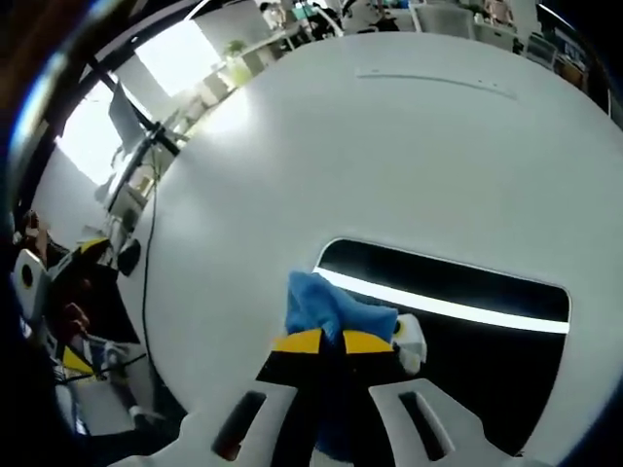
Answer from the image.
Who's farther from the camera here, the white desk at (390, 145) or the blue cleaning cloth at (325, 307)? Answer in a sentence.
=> Between the white desk at (390, 145) and the blue cleaning cloth at (325, 307), the object deeper in the scene is the white desk.
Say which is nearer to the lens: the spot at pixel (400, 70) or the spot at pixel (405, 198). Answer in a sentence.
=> Between the spot at pixel (400, 70) and the spot at pixel (405, 198), the one that comes first in depth is the spot at pixel (405, 198).
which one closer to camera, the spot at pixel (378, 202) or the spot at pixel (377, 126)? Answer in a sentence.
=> Out of the spot at pixel (378, 202) and the spot at pixel (377, 126), closest to the camera is the spot at pixel (378, 202).
